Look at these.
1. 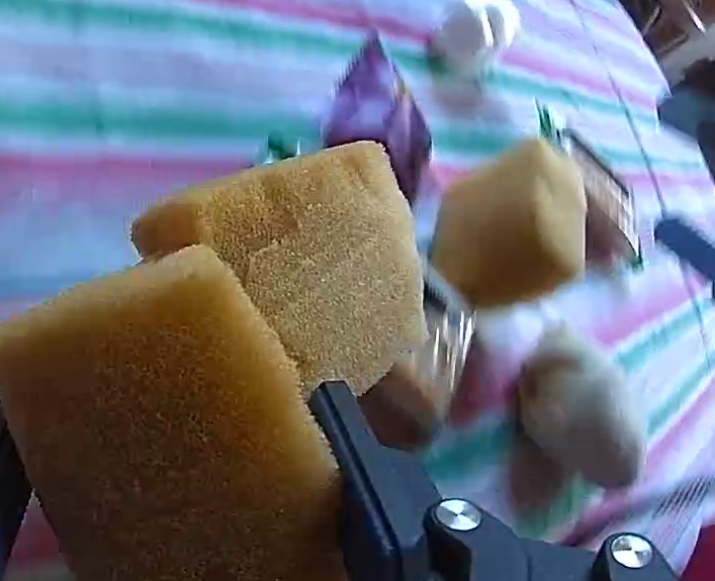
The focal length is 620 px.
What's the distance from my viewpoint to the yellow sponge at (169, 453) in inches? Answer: 3.1 inches from the camera.
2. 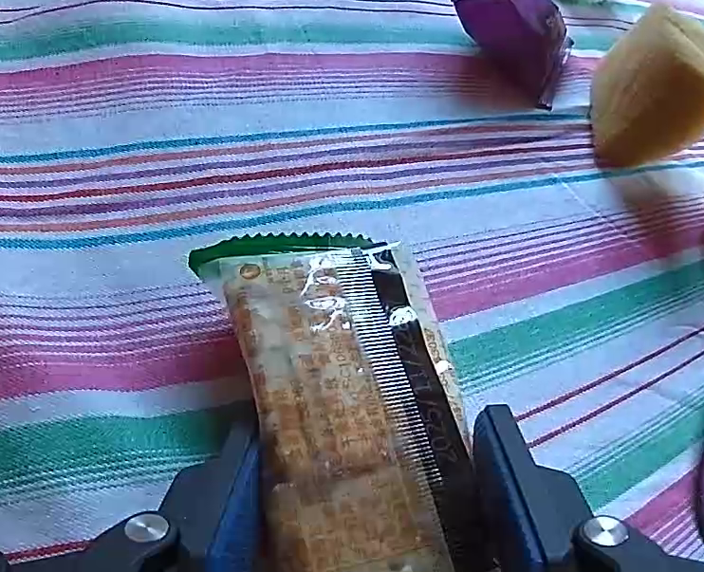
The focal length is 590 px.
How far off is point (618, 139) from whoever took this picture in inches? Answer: I'd say 8.4 inches.
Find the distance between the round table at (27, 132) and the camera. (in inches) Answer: Maybe 5.8 inches.
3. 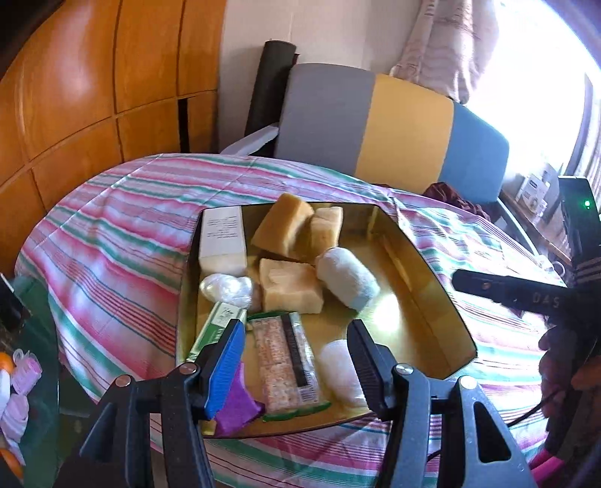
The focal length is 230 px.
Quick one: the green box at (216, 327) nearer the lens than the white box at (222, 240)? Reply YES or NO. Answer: YES
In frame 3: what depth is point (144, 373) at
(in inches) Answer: I'd say 6.9 inches.
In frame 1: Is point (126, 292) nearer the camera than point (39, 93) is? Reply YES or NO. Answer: YES
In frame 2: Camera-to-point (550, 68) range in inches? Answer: Depth: 8.8 inches.
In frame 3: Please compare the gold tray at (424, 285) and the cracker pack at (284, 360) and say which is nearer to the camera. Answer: Should be the cracker pack.
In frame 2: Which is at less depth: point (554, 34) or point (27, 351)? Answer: Closer: point (27, 351)
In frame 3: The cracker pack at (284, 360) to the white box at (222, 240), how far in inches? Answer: Roughly 5.7 inches in a straight line.
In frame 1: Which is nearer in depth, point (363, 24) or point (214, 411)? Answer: I'd say point (214, 411).
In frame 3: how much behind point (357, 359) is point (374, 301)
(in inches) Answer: That's about 7.1 inches.
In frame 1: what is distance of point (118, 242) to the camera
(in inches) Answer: 6.6 inches or so.
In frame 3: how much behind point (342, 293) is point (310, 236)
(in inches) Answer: Point (310, 236) is farther by 2.3 inches.
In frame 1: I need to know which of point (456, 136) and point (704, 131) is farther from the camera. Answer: I think point (456, 136).
